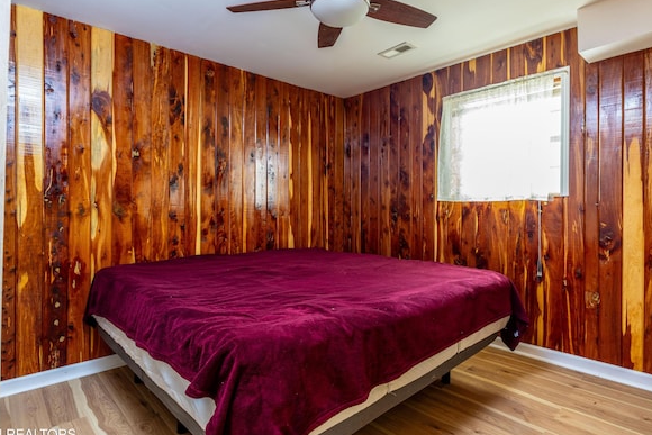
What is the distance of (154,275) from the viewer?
212cm

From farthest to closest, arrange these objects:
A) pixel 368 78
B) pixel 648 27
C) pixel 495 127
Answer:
pixel 368 78
pixel 495 127
pixel 648 27

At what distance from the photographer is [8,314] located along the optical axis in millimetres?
2190

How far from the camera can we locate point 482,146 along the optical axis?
2864mm

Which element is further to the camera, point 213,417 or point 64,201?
point 64,201

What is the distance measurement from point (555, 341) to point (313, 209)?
8.10ft

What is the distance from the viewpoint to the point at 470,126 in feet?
9.68

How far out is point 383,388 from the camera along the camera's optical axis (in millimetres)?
1404

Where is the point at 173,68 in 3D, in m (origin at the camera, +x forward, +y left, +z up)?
(2.84, 1.23, 1.21)

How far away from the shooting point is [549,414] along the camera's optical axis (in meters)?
1.85

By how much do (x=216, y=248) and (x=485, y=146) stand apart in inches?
96.7

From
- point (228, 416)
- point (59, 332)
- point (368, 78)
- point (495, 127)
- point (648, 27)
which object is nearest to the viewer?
point (228, 416)

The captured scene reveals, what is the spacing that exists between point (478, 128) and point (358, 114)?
1.50 m

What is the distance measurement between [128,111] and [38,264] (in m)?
1.21

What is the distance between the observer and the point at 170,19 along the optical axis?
2382 millimetres

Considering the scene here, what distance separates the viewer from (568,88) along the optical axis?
8.00ft

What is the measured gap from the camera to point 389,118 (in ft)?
12.0

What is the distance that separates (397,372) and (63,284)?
2.27 metres

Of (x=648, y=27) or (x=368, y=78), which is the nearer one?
(x=648, y=27)

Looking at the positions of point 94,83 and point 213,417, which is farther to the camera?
point 94,83

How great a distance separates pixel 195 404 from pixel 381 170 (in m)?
2.95

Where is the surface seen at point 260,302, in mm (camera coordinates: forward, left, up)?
(1549, 288, -376)

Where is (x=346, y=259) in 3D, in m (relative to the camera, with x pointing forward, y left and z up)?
(2.83, -0.17, -0.34)
